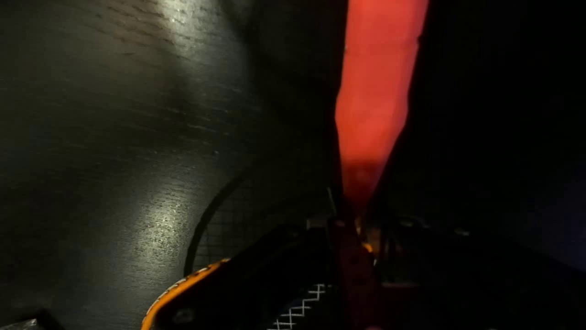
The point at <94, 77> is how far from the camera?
20.2 cm
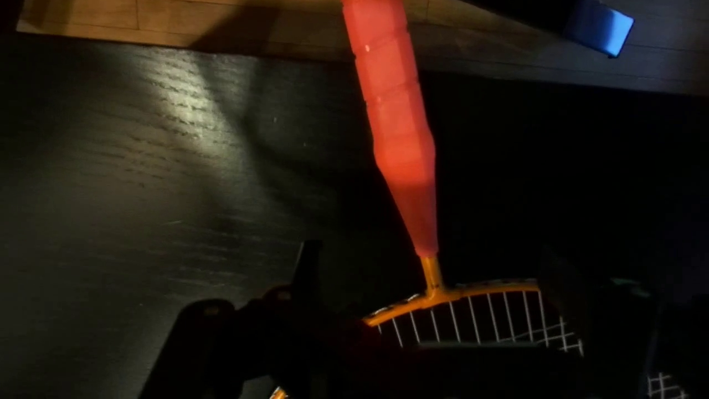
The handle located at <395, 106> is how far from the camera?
16.9 cm
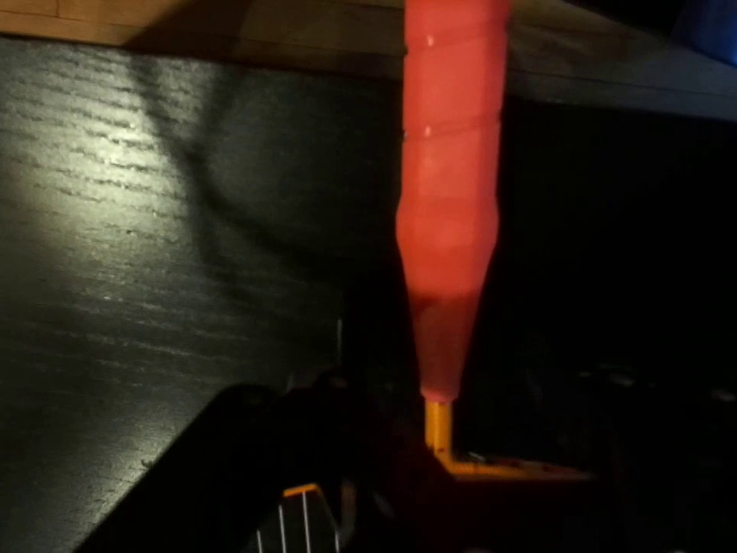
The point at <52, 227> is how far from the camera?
17.0 cm
